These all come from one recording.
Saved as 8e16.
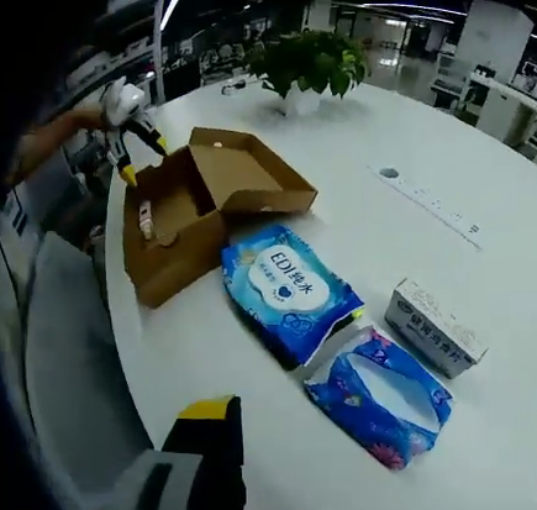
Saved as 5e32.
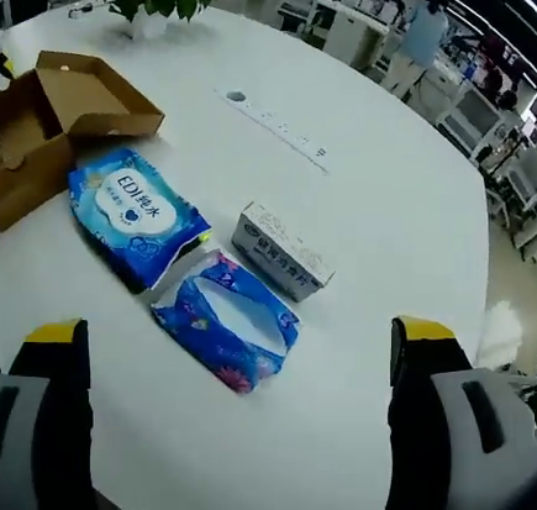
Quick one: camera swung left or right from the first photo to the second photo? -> right
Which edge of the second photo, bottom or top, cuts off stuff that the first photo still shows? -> top
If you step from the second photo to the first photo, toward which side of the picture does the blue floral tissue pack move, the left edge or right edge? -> right edge
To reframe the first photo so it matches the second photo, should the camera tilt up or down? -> down
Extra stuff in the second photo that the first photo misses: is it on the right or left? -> right
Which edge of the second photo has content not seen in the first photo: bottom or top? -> bottom
